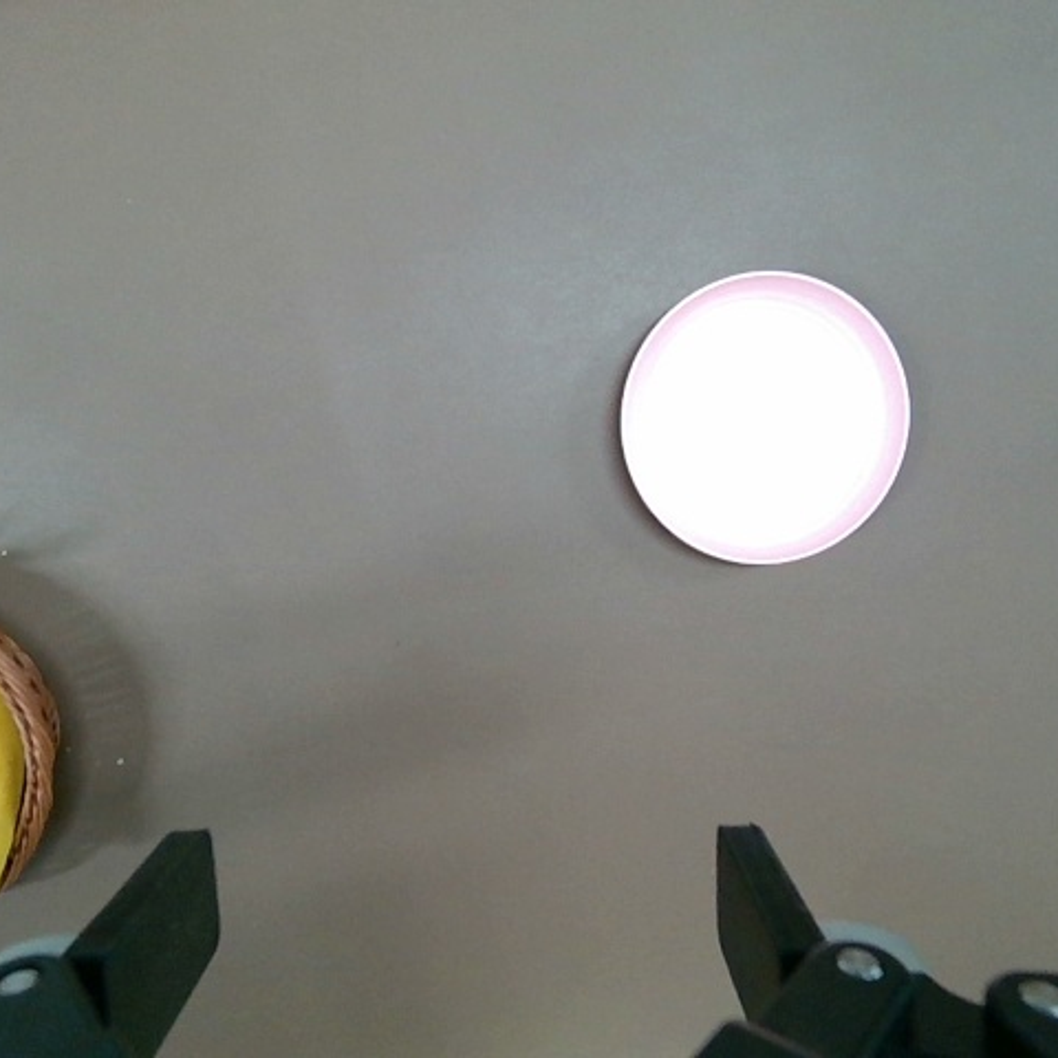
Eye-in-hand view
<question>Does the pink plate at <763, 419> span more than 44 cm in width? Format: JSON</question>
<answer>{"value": false}</answer>
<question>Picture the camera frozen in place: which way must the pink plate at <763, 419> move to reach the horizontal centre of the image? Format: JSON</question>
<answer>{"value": "left"}</answer>
